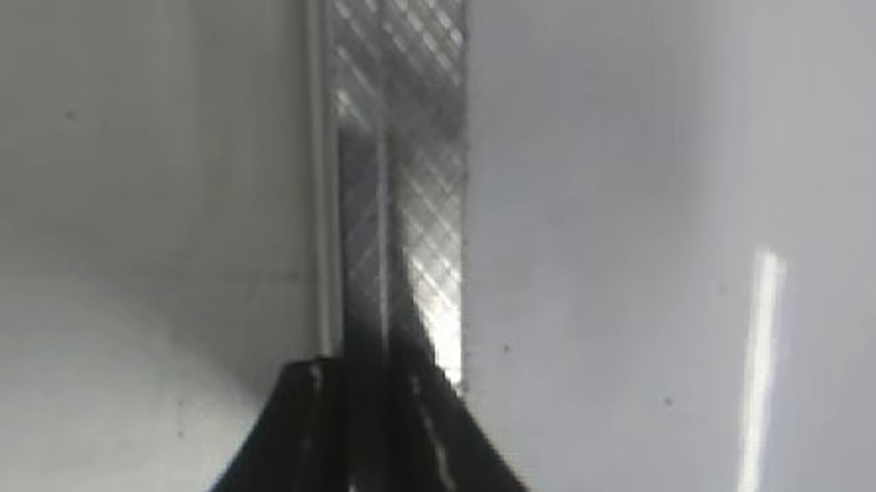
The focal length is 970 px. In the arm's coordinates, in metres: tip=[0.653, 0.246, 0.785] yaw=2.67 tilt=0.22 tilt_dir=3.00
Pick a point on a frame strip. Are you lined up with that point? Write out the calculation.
Frame strip: pixel (396, 38)
Going straight down, the gripper lands at: (337, 431)
Error right in the image ≈ 0.005 m
Error up in the image ≈ 0.052 m
Image right, in the arm's axes = (cos(yaw), sin(yaw)) = (cos(2.67), sin(2.67)) = (-0.891, 0.454)
Image up, in the arm's axes = (-sin(yaw), cos(yaw)) = (-0.454, -0.891)
Move = error right × image right + error up × image up = 0.005 × (-0.891, 0.454) + 0.052 × (-0.454, -0.891) = (-0.028, -0.044) m
New position = tip + move = (0.653, 0.246) + (-0.028, -0.044) = (0.625, 0.202) m
Length of the move = √((-0.028)² + (-0.044)²) = 0.052 m
Lined up (within 0.02 m)? 0.052 ≥ 0.02, so no
